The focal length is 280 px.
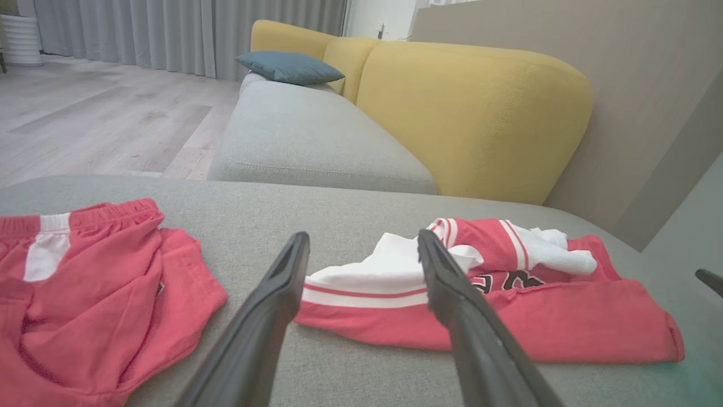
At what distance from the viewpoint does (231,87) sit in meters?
2.81

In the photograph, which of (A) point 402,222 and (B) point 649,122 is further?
(B) point 649,122

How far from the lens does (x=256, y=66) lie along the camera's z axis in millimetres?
1527

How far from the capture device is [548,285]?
11.58 inches

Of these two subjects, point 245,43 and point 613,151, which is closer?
point 613,151

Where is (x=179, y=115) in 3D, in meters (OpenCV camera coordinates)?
(-1.176, -0.648, 1.749)

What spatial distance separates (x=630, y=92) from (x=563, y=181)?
252mm

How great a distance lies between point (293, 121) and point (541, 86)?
614mm

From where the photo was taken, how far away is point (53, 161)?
99.0 cm

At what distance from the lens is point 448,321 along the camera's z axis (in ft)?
0.25

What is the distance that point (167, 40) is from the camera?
9.208ft

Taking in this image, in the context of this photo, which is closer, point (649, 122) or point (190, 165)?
point (649, 122)

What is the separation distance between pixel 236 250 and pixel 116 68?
3488 millimetres

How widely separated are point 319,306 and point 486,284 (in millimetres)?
178

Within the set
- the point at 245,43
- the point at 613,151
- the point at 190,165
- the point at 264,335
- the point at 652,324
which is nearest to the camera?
the point at 264,335

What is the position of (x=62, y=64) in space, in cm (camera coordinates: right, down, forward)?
(-271.5, -137.3, 232.0)

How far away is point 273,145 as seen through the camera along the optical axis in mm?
622

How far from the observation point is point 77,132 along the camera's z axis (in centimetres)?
123.5

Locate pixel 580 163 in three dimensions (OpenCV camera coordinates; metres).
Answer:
(0.592, -0.139, 0.728)

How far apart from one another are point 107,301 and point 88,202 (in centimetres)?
22.6

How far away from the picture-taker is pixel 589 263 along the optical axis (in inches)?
12.52

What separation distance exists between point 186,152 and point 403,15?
1.56 m

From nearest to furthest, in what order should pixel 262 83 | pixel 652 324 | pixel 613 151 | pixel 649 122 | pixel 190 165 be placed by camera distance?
pixel 652 324 → pixel 649 122 → pixel 613 151 → pixel 190 165 → pixel 262 83
